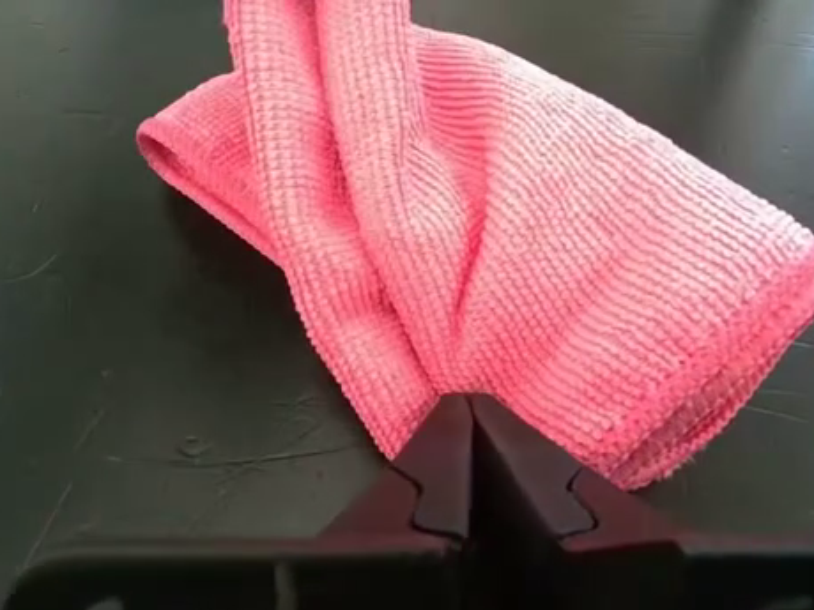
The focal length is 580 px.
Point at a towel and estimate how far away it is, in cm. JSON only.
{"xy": [528, 262], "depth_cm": 10.9}
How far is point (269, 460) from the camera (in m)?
0.11
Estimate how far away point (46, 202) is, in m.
0.15
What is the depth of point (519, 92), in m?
0.12
